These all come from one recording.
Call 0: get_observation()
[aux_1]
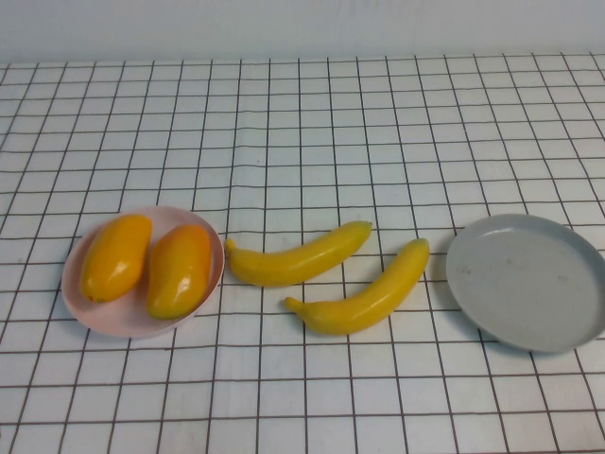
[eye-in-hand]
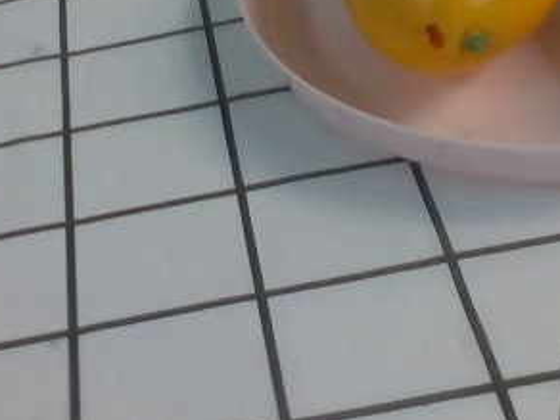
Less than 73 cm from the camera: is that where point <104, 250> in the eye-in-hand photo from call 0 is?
Yes

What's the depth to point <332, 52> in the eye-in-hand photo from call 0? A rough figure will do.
Approx. 37 cm

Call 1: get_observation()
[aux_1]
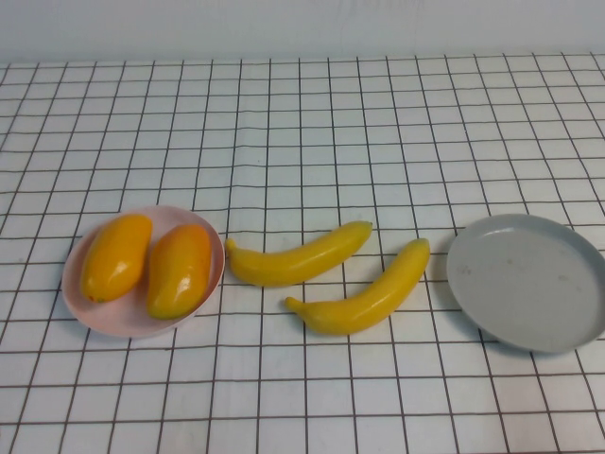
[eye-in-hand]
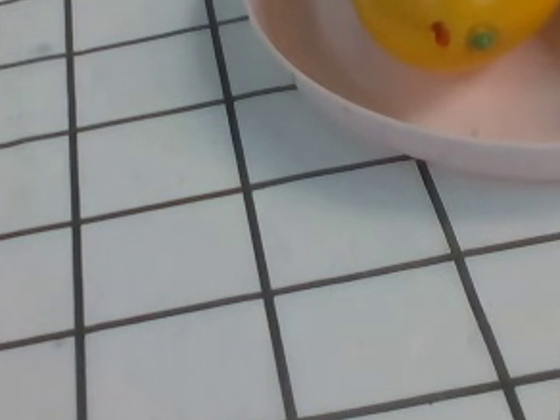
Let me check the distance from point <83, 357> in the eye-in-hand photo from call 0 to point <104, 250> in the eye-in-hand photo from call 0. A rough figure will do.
Approx. 4 cm

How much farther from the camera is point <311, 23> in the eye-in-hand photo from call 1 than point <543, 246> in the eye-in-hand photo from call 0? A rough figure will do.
8 cm

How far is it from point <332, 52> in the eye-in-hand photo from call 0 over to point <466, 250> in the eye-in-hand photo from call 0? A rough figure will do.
Approx. 9 cm

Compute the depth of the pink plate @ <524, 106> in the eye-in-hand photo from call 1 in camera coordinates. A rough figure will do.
Approx. 34 cm

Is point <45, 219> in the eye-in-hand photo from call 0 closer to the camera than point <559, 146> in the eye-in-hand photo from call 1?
No

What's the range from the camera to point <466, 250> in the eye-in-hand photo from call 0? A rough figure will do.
Approx. 30 cm

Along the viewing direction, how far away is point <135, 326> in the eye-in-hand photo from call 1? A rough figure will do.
Approx. 30 cm

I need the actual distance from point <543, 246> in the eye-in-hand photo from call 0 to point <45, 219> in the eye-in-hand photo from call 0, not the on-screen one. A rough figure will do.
Approx. 14 cm

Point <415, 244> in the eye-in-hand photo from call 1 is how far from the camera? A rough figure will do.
Approx. 31 cm

